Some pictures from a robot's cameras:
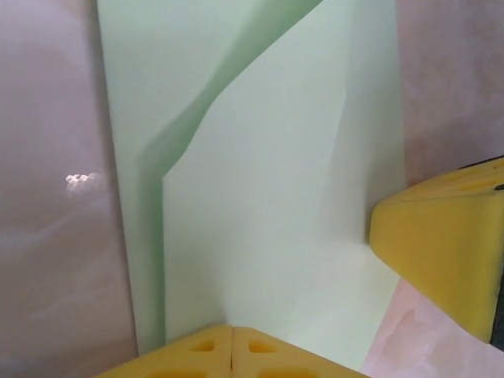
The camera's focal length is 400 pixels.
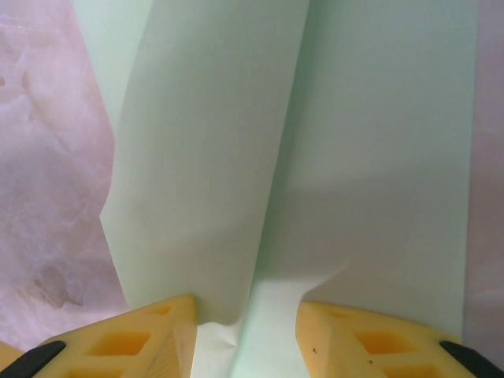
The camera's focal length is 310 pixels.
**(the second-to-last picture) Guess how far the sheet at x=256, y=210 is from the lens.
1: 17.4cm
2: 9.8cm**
2

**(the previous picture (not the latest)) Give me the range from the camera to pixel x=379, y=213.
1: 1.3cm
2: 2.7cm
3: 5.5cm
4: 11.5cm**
4

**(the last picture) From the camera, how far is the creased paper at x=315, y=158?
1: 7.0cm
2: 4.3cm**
1

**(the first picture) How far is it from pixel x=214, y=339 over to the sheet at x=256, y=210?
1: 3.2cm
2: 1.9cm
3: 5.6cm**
1

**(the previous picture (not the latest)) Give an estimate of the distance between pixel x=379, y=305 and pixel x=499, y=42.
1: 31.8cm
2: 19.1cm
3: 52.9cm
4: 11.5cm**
4

